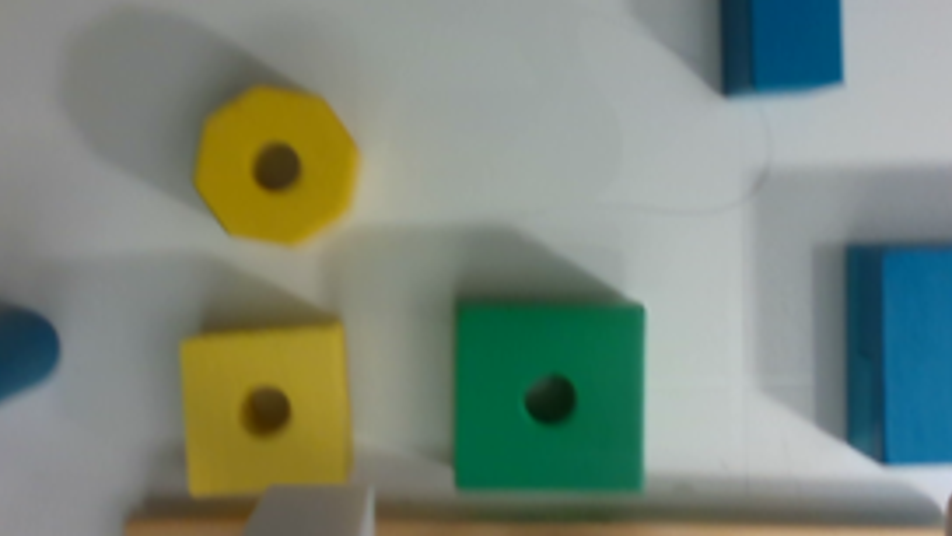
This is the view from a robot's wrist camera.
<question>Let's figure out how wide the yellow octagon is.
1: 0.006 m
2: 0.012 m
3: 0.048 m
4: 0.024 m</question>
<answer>3</answer>
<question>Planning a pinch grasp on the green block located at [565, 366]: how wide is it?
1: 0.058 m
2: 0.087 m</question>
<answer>1</answer>
